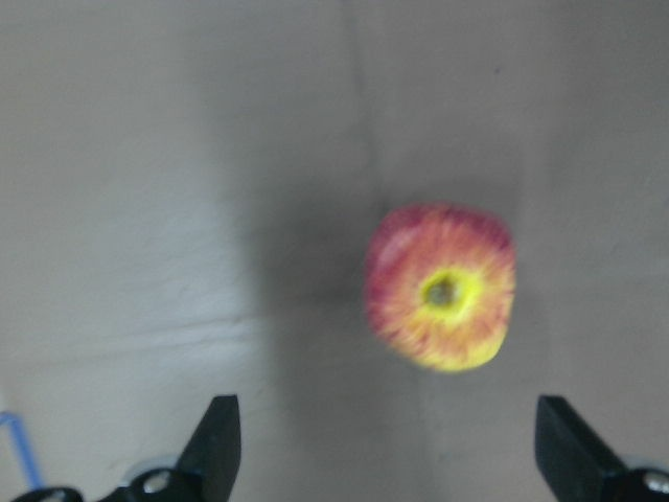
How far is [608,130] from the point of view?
8.76 inches

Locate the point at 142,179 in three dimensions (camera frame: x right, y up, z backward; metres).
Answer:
(-0.100, 0.035, -0.242)

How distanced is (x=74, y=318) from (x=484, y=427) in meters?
0.229

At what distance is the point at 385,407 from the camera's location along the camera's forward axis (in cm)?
26.3

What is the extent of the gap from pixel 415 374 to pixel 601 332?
3.79 inches

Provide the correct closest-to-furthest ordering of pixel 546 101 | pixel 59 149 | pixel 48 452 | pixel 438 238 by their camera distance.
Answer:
1. pixel 438 238
2. pixel 546 101
3. pixel 59 149
4. pixel 48 452

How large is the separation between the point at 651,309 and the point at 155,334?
0.256 meters

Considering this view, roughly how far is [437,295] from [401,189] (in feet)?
0.228

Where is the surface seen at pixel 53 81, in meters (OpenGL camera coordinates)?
(-0.139, 0.081, -0.234)

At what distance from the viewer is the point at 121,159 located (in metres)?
0.241

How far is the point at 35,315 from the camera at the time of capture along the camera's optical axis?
0.868 feet

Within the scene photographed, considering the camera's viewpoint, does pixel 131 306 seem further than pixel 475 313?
Yes

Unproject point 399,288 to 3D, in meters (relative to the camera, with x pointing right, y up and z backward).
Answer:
(0.021, -0.014, -0.183)

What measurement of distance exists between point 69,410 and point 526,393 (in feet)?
0.832

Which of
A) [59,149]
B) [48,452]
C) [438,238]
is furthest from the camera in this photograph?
[48,452]

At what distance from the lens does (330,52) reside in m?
0.222

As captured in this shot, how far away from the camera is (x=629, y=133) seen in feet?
0.730

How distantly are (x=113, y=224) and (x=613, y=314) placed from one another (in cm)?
25.6

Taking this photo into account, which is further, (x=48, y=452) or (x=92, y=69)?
(x=48, y=452)

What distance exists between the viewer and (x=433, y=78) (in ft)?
0.728

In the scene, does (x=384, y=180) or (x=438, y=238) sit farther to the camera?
(x=384, y=180)

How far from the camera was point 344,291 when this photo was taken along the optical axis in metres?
0.249

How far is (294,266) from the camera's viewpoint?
247mm
